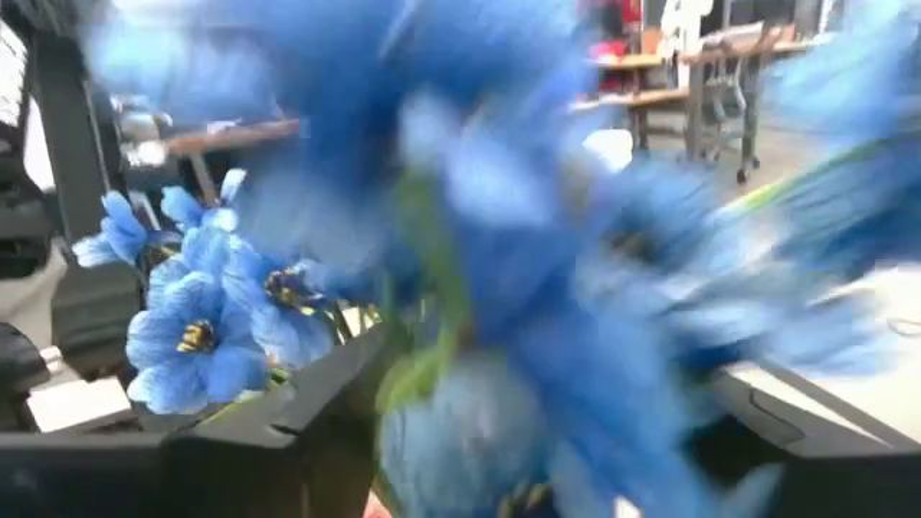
Where does the blue flower at (199, 360) sit laterally compared with the fingertips in centimeters? Roughly is fine. Don't use digits.
Answer:
left: eight centimetres
What up/down adjustment of the end effector, in its own frame, centers it on the blue flower at (199, 360) in centimeters? Roughly is fine. Don't use digits.
Answer:
down: one centimetre
what depth is the blue flower at (199, 360) at
(in centimeters) Roughly is fine. Don't use digits.
Answer:
twelve centimetres
